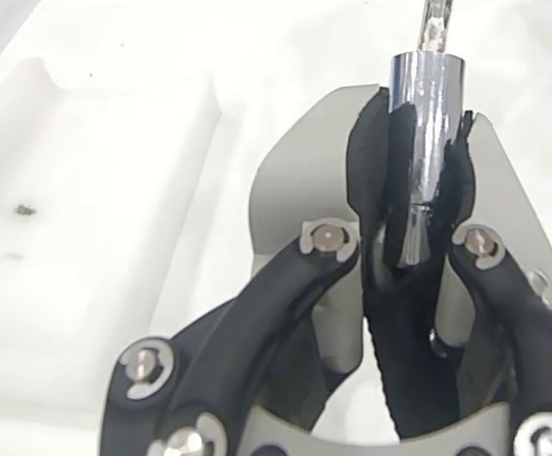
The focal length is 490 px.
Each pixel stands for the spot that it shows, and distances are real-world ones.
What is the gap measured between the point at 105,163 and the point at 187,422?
36.6cm

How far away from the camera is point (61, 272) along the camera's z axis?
36.0 cm

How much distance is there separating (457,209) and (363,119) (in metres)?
0.028

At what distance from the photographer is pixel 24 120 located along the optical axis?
1.382ft

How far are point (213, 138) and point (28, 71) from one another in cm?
16.0

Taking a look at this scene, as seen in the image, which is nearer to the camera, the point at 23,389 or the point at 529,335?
the point at 529,335

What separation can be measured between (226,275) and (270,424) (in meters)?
0.292

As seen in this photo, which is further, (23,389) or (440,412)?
(23,389)

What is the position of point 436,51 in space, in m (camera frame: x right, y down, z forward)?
(0.038, -0.042, 0.109)

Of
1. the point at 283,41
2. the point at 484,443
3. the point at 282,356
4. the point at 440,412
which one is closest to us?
the point at 484,443

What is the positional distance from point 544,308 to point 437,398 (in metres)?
0.042

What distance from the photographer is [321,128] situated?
0.337 ft

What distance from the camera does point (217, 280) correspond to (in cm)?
36.1

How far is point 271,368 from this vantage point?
0.273 feet

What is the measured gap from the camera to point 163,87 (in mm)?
454

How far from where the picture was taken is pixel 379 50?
49.4 centimetres

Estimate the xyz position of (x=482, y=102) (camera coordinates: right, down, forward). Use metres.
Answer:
(0.198, -0.118, 0.439)

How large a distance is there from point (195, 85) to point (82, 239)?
14.1 centimetres

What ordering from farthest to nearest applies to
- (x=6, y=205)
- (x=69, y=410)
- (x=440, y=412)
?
(x=6, y=205)
(x=69, y=410)
(x=440, y=412)

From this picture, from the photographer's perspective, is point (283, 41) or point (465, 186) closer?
point (465, 186)

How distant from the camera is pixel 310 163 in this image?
0.315ft

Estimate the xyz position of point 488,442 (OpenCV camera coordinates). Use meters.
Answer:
(0.027, 0.028, 0.064)

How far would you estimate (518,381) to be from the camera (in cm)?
6.8
